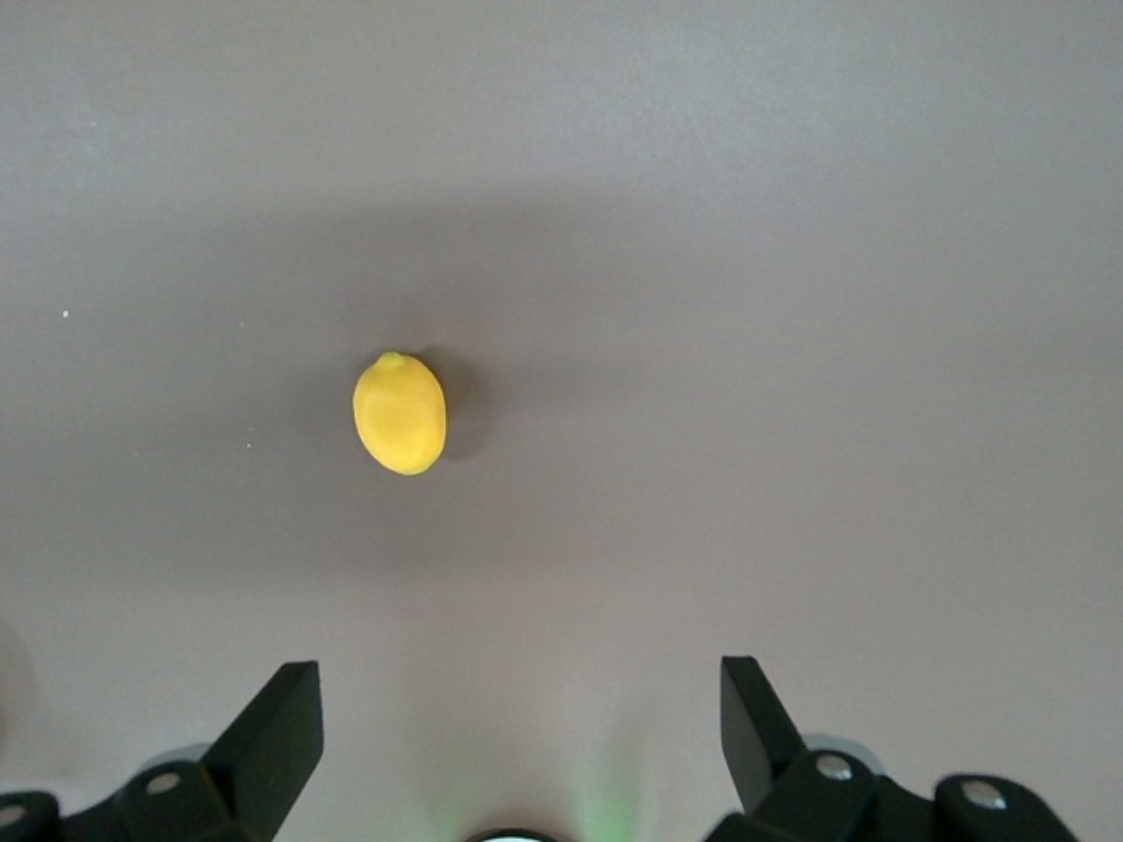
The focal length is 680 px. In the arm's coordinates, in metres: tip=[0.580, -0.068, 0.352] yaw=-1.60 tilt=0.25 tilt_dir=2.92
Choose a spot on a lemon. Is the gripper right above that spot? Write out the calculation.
Lemon: at (399, 399)
Going straight down, the gripper lands at: (568, 335)
Offset right in the image ≈ -0.115 m
Offset up in the image ≈ -0.033 m
Image right, in the arm's axes = (cos(yaw), sin(yaw)) = (cos(-1.60), sin(-1.60)) = (-0.029, -1.000)
Image up, in the arm's axes = (-sin(yaw), cos(yaw)) = (1.000, -0.029)
Move = offset right * image right + offset up * image up = -0.115 * (-0.029, -1.000) + (-0.033) * (1.000, -0.029) = (-0.030, 0.116) m
Goal = tip + move = (0.580, -0.068) + (-0.030, 0.116) = (0.550, 0.048) m
Length of the move = sqrt((-0.030)^2 + 0.116^2) = 0.120 m
Lined up (within 0.02 m)? 0.120 >= 0.02, so no
